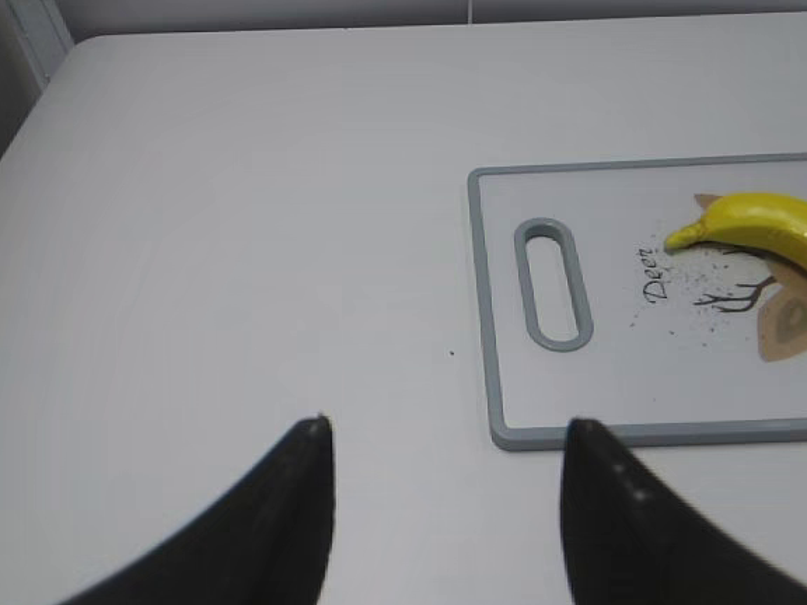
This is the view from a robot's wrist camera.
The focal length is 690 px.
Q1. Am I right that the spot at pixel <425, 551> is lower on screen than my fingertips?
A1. Yes.

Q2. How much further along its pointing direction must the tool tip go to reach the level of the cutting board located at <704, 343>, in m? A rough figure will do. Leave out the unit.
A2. 0.27

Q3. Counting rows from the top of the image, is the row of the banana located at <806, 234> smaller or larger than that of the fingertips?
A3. Smaller.

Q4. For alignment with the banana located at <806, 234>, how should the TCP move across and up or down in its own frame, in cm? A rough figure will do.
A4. 22 to the right; 4 down

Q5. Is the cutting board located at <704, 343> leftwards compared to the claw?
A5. No.

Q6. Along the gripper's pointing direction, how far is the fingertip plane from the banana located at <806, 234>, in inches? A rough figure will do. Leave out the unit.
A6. 12

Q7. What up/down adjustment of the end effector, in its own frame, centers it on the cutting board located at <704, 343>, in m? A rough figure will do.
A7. 0.10 down

